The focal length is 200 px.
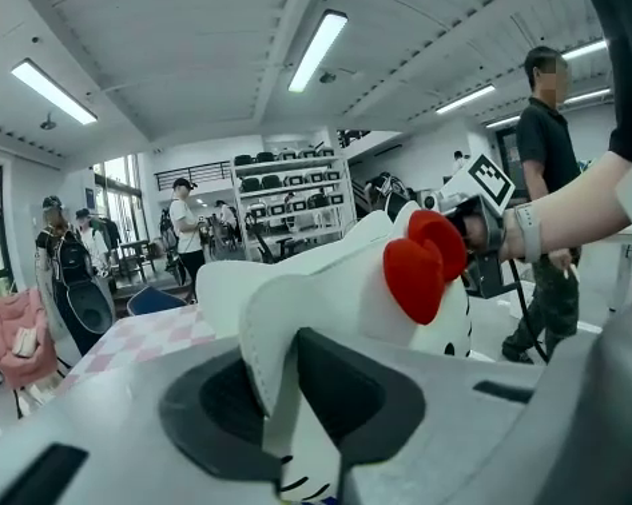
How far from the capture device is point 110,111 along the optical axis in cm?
144.0

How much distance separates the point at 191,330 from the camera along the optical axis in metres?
0.48

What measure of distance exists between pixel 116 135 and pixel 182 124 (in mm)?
1184

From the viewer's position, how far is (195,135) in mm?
2802

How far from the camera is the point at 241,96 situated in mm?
2379

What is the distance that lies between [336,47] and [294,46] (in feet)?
1.69

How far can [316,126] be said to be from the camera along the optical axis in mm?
3639

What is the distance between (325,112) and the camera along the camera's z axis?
11.723 feet

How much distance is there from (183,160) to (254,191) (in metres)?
3.71

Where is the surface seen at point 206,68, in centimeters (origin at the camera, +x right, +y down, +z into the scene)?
(-120.5, -214.5, 156.2)

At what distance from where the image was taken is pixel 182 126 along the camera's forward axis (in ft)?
8.65

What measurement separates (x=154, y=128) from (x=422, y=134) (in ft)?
22.26

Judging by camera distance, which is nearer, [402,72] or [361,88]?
[402,72]

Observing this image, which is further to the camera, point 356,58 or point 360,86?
point 360,86

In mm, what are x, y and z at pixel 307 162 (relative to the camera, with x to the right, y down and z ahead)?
(-112, -1600, 3367)

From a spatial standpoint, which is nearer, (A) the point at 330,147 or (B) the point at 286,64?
(B) the point at 286,64

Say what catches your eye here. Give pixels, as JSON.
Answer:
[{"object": "backpack", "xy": [388, 279]}]

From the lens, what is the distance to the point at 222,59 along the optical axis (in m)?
1.51
